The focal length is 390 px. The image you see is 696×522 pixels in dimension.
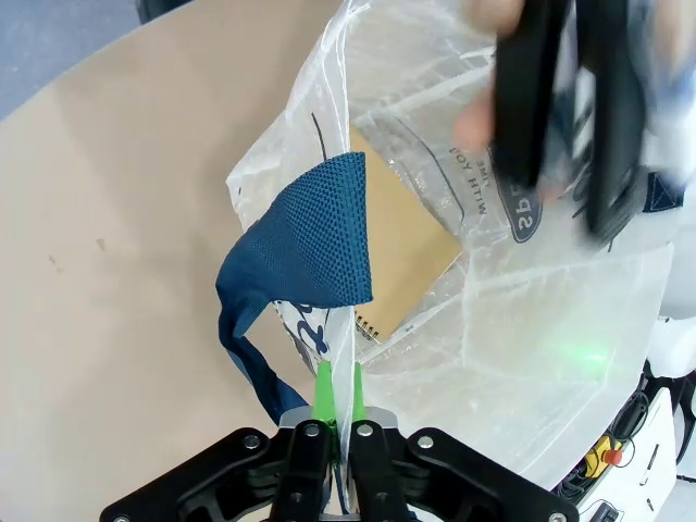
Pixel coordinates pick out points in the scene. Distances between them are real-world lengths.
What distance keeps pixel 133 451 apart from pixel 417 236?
1.187 feet

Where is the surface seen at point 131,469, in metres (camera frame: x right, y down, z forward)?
(-0.245, 0.204, 0.345)

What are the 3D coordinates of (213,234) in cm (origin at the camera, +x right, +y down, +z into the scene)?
(-14.1, -4.7, 37.0)

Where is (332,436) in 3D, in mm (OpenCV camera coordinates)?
(-7, 45, 108)

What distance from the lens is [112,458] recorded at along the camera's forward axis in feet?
1.11

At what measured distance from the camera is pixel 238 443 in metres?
0.10

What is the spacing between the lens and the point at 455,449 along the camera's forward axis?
0.312 feet

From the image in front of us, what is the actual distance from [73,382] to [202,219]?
0.731ft

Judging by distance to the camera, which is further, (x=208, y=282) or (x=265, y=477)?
(x=208, y=282)

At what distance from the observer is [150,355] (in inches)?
13.95

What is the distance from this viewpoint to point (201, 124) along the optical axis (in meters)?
0.36

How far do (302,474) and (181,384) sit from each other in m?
0.33

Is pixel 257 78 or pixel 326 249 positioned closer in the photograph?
pixel 326 249

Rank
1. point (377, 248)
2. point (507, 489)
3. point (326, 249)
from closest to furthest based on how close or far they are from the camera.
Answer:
point (507, 489) < point (326, 249) < point (377, 248)

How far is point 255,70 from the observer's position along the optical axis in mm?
363

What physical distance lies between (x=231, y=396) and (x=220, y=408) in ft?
0.06

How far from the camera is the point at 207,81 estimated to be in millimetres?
352

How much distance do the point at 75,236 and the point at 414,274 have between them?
331mm

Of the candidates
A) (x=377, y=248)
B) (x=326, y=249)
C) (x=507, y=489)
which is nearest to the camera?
(x=507, y=489)

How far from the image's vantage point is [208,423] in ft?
1.23

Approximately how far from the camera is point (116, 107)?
1.075 feet

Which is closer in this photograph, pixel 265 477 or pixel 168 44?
pixel 265 477

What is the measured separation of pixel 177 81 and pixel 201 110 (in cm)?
4.6
